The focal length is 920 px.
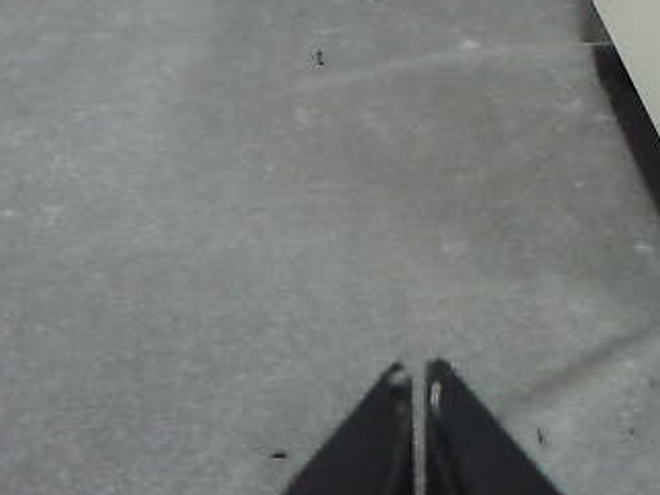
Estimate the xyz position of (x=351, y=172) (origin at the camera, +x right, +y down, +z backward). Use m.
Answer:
(0.009, -0.031, -0.376)

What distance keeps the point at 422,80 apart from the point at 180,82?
0.116 m

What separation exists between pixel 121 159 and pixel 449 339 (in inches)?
6.68

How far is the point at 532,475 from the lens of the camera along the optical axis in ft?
0.288

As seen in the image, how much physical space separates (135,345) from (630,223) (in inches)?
7.12

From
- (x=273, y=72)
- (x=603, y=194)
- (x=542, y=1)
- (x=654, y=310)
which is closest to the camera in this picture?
(x=654, y=310)

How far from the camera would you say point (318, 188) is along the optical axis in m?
0.368

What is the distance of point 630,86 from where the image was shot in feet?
1.381

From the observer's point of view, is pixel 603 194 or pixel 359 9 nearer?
pixel 603 194

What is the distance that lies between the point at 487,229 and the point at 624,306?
61mm

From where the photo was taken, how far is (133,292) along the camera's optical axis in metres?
0.324

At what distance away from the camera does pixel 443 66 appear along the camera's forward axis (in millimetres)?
447

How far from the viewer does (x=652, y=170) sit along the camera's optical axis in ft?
1.200

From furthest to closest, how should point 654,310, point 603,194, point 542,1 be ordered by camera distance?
point 542,1 → point 603,194 → point 654,310

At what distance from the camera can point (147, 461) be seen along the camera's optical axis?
268 mm

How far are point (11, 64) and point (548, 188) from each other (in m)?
0.273

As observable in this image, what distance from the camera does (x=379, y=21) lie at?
1.614 ft

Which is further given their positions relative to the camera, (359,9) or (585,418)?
(359,9)

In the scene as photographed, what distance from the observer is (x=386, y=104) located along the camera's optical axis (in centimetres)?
41.8

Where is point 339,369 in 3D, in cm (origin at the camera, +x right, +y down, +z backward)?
(0.3, 3.7, -28.9)

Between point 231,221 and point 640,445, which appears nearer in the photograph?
point 640,445

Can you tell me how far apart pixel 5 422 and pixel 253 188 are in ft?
0.426

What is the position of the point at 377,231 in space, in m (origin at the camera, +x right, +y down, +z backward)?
(0.018, -0.006, -0.344)
